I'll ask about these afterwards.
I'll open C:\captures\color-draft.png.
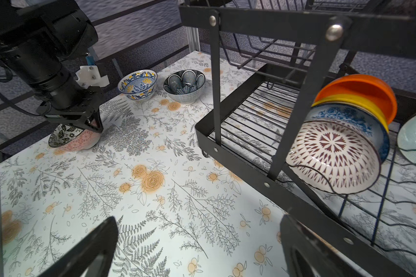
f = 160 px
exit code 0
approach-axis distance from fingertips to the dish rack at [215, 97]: 15 cm.
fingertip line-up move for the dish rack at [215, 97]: 2 cm right and 3 cm up.
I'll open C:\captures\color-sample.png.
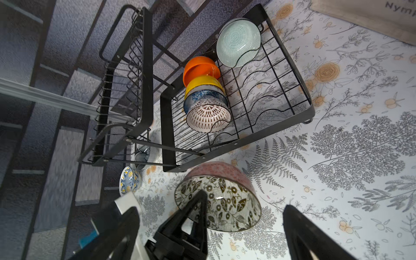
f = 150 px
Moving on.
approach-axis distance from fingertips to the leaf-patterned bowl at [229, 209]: 11 cm.
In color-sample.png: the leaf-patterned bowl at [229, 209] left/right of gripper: Right.
